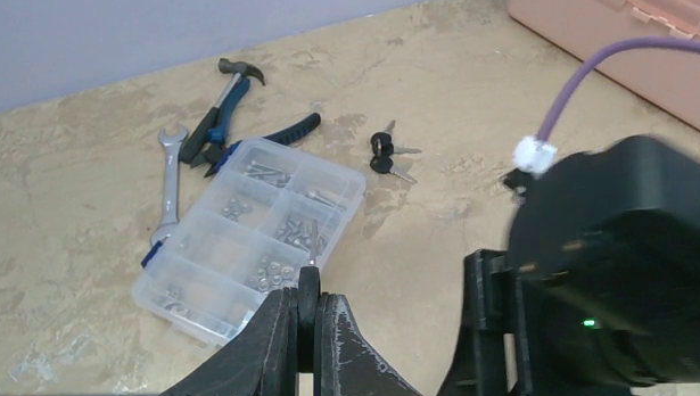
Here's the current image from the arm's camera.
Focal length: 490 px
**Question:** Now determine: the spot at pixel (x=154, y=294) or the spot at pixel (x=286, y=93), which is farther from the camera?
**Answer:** spot at pixel (x=286, y=93)

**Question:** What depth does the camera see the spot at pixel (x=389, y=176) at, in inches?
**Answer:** 20.8

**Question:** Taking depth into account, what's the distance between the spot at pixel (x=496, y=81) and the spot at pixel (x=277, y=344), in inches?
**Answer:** 23.3

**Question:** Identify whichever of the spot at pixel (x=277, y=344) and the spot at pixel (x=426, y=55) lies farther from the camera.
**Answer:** spot at pixel (x=426, y=55)

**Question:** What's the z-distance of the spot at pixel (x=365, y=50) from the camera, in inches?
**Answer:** 25.8

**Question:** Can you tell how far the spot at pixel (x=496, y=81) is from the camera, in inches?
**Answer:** 24.6

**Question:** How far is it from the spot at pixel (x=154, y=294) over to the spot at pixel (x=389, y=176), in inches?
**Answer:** 10.4

